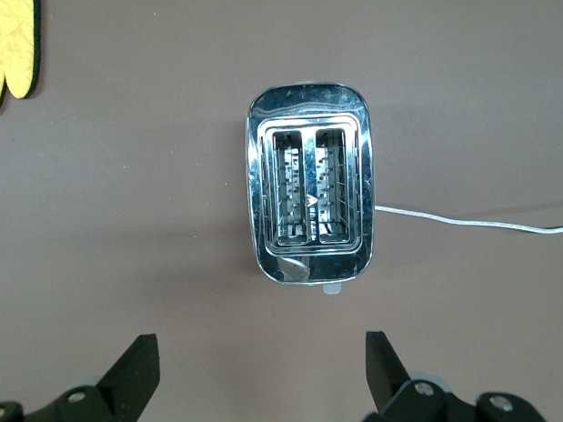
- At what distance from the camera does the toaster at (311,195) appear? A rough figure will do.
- Approx. 44 centimetres
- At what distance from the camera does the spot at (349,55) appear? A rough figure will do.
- Approx. 58 centimetres
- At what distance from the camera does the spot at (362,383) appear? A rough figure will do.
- Approx. 65 centimetres
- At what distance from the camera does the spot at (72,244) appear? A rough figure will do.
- Approx. 64 centimetres
